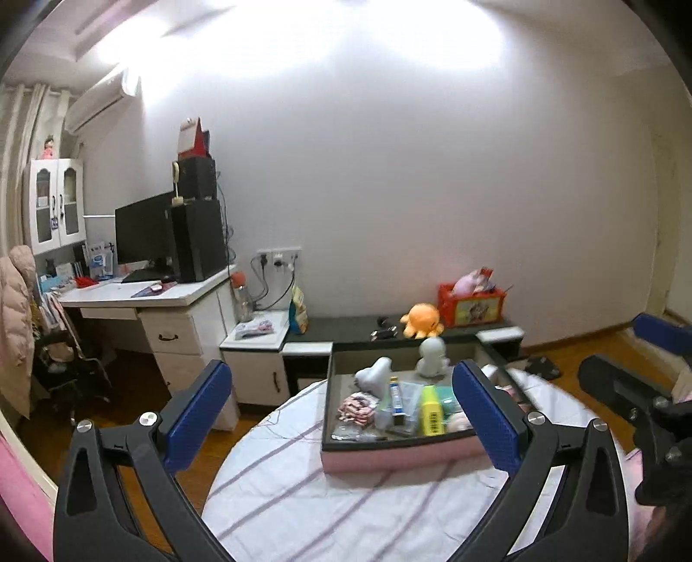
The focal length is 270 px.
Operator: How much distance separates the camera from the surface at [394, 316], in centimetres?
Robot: 142.4 centimetres
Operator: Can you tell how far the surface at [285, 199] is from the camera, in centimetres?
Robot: 130.8 centimetres
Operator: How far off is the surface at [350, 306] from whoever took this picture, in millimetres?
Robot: 1463 millimetres
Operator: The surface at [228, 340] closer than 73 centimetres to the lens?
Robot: no
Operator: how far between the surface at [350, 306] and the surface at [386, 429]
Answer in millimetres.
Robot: 1144 millimetres
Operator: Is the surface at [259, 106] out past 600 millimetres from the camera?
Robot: yes
